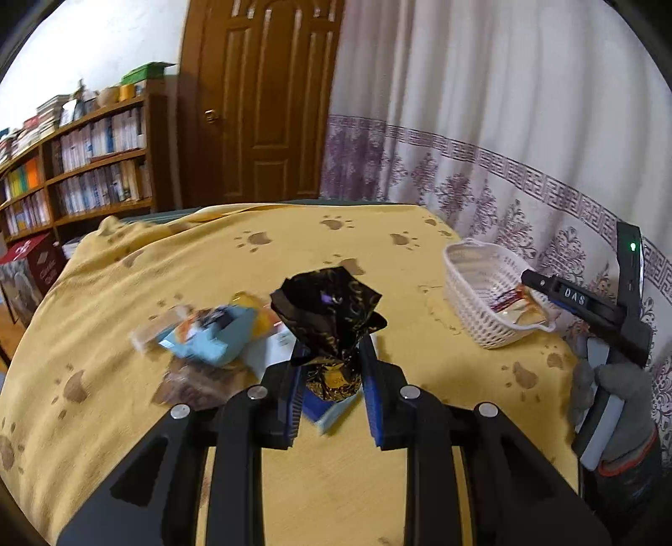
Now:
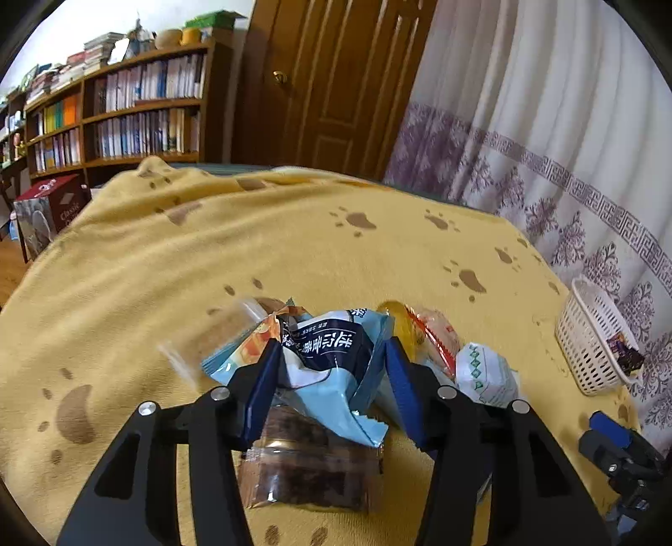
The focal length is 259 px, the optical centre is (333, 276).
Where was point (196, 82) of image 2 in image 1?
[139, 134]
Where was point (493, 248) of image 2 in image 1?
[389, 234]
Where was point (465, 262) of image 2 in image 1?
[349, 253]
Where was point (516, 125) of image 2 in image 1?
[422, 115]
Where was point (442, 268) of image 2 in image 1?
[323, 262]
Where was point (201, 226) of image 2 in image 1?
[144, 265]
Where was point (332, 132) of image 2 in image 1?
[267, 156]
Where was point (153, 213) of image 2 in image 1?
[114, 262]
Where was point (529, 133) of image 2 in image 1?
[437, 119]
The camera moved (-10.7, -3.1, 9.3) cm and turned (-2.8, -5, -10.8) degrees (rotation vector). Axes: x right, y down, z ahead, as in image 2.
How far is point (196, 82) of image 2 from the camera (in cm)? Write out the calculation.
Same point in image 1: (139, 134)
Lens distortion: too large to triangulate
Depth by eye: about 74.7 cm
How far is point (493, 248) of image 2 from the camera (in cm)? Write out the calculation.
Same point in image 1: (389, 234)
Lens distortion: too large to triangulate
Depth by eye: about 37.7 cm
